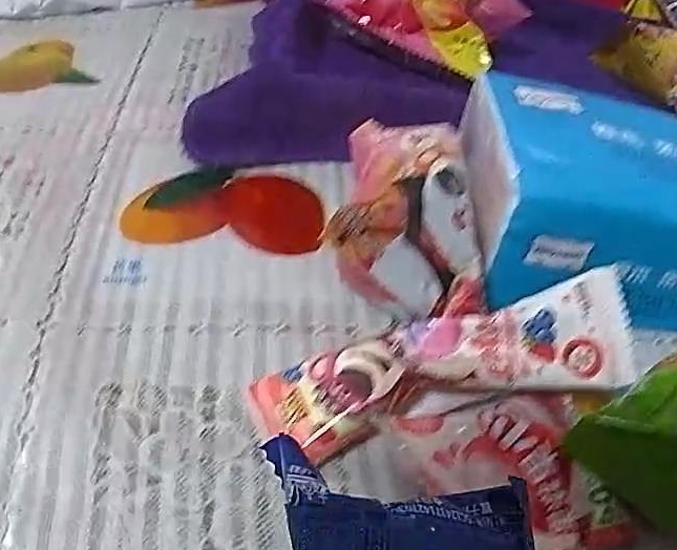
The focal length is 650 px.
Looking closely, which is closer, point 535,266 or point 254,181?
point 535,266

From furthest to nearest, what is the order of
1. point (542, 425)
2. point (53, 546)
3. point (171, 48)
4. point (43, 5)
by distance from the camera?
1. point (43, 5)
2. point (171, 48)
3. point (542, 425)
4. point (53, 546)

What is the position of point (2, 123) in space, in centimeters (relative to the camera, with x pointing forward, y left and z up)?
(29.2, 17.1, 8.4)

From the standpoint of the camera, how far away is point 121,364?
202mm

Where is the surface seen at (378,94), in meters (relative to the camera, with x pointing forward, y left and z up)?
(0.274, -0.015, 0.079)

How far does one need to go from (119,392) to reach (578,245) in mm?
161

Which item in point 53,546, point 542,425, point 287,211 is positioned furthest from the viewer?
point 287,211

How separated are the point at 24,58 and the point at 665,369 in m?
0.368

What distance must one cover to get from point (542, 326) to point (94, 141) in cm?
21.7

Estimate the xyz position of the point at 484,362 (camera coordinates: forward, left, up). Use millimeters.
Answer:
(189, -44, -26)

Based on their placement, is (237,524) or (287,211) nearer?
(237,524)

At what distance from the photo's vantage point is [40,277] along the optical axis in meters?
0.225

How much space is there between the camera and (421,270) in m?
0.196

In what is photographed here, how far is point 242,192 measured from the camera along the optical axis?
269mm

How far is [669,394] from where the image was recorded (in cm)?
16.2

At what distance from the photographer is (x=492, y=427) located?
17.4 cm

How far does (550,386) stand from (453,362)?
0.103 ft

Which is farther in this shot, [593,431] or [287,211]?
[287,211]

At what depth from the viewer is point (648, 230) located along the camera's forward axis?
20.9 centimetres

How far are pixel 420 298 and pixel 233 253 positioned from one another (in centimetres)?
8.0

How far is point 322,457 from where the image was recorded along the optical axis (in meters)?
0.178

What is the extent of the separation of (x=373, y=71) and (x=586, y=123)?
15.1 cm

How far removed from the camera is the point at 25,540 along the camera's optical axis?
15.5 centimetres
